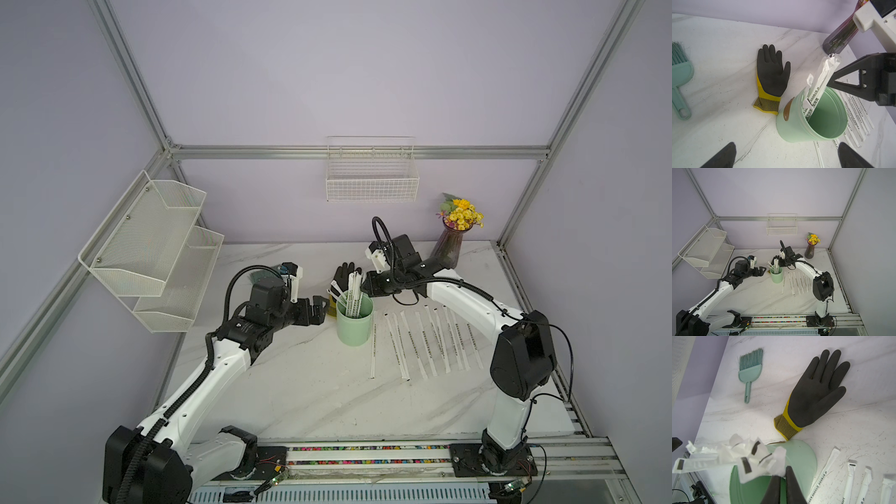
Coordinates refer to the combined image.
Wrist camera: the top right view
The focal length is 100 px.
* **the cup at (796, 126) sideways correction:** Right: 16 millimeters.
